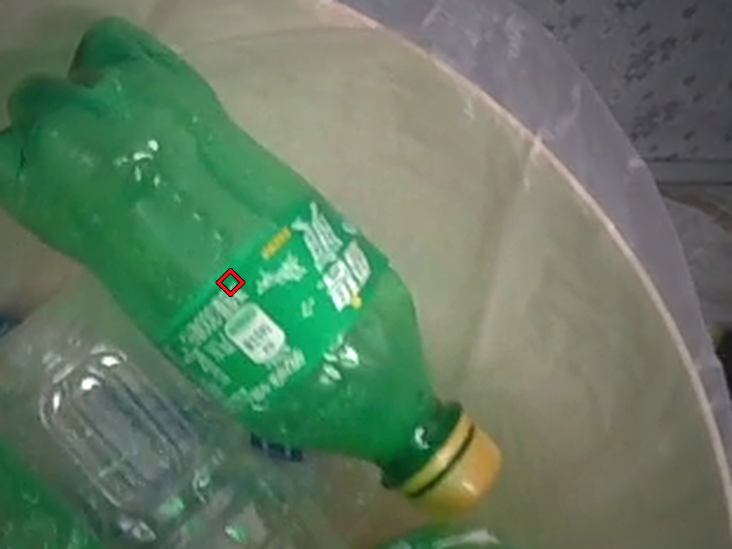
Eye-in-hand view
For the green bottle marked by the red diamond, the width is 0.058m.
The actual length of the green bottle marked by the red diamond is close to 0.139m.
